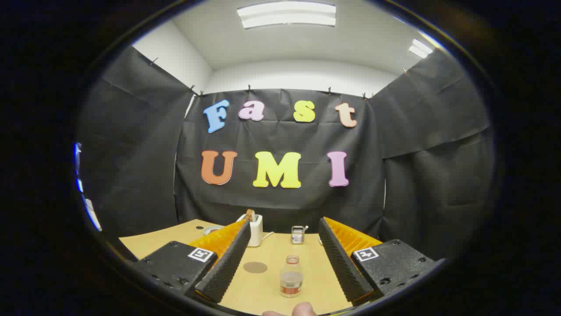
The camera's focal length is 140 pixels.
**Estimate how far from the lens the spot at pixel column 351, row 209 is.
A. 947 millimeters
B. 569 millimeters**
A.

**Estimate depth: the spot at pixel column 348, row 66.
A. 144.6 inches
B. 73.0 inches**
B.

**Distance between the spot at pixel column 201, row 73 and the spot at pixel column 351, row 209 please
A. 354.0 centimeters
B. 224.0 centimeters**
A.

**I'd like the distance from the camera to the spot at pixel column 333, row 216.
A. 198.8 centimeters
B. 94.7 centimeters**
B.

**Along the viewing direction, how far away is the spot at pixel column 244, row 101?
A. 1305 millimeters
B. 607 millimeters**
A.

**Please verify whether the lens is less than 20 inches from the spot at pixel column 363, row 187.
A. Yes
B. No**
B.

